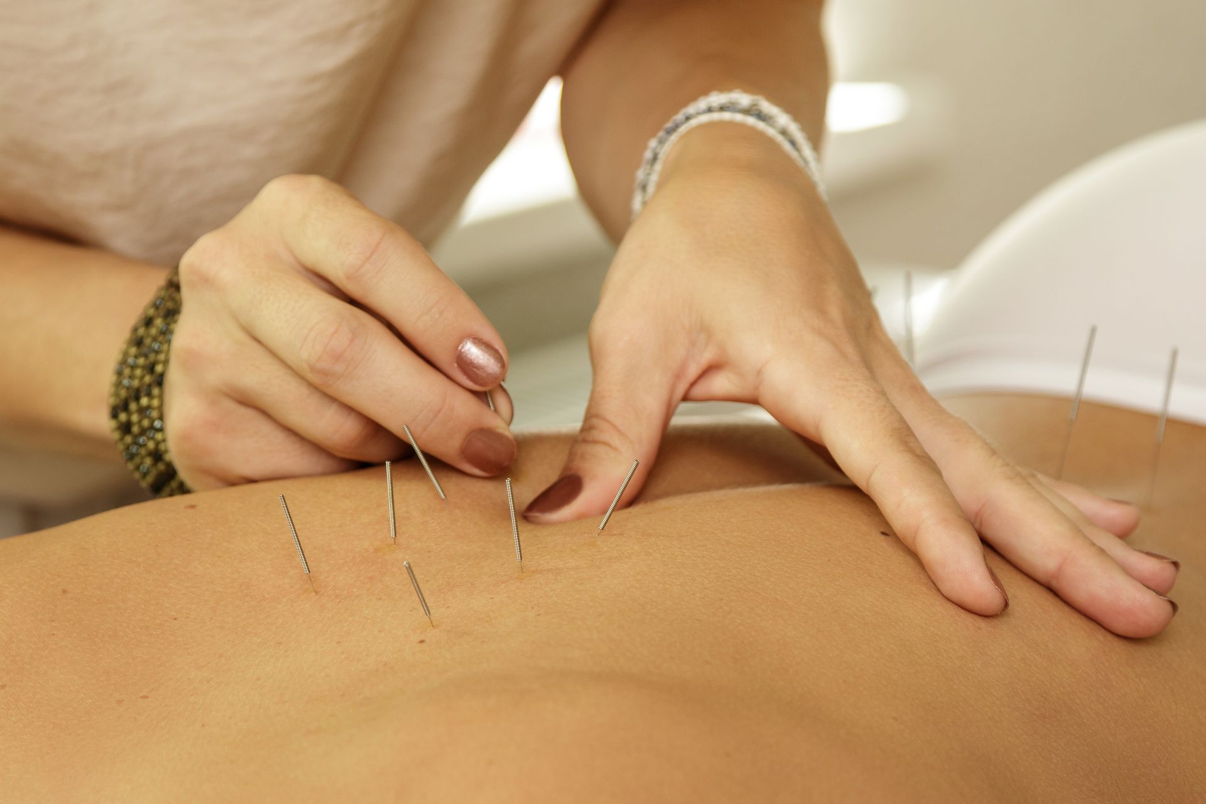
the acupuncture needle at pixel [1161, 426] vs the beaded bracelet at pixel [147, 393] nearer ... beaded bracelet
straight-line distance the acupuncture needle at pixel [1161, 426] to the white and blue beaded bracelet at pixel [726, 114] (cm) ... 16.8
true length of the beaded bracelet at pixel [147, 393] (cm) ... 5.9
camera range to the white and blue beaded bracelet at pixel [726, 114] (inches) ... 17.5
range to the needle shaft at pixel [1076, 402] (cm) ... 46.2
